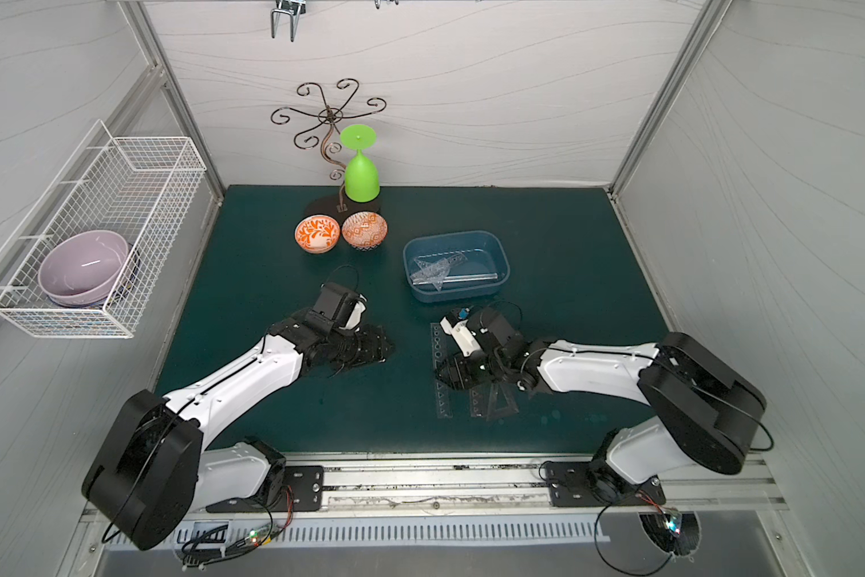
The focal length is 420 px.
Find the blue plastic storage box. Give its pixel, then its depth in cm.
(444, 266), 105.2 cm
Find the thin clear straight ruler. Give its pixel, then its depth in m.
(436, 278), 1.024 m
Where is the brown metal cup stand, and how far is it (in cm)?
(338, 204), 115.5 cm
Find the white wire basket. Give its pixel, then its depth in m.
(125, 203), 0.770 m
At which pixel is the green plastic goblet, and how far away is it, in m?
(361, 180), 0.940 m
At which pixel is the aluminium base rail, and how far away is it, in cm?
(481, 487), 76.8 cm
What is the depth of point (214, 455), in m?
0.553
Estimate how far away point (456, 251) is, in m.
1.087
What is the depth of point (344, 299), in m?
0.692
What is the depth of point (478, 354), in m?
0.782
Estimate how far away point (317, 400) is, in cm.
85.9
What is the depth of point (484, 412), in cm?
84.0
